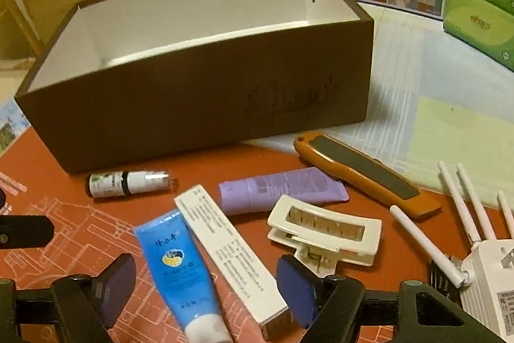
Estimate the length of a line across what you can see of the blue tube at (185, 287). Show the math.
Physical size ≈ 3.9 cm
Opposite edges: (163, 298), (210, 276)
Size in the image = sqrt((210 - 163)^2 + (298 - 276)^2) = 52 px
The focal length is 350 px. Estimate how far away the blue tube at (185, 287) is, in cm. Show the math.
Distance = focal length * physical size / size in the image = 350 * 3.9 / 52 = 26.2 cm
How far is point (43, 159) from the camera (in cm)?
42.2
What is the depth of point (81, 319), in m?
0.072
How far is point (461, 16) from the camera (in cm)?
36.4
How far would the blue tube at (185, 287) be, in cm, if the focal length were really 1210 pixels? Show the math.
Distance = focal length * physical size / size in the image = 1210 * 3.9 / 52 = 90.8 cm
